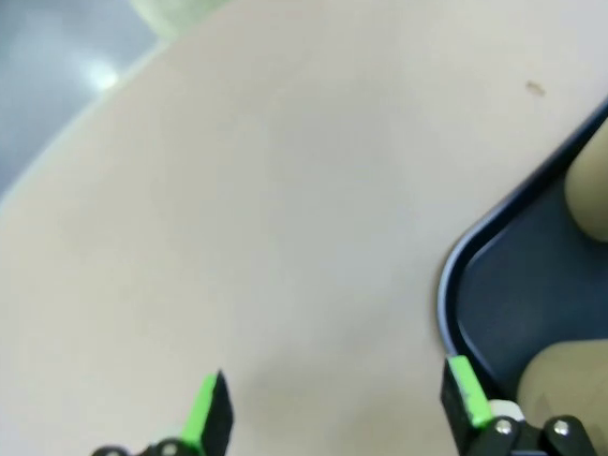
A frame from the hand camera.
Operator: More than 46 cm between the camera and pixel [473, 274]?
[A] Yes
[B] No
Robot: B
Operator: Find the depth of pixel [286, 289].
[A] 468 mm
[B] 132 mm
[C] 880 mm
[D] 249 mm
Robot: D
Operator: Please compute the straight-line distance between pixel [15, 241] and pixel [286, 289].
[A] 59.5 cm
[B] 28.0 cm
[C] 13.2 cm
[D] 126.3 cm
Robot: B
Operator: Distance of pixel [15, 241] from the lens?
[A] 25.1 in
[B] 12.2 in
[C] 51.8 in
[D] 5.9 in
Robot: B
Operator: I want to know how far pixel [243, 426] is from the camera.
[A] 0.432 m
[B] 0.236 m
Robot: B
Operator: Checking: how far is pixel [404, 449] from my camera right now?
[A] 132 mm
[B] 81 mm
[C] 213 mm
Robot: C
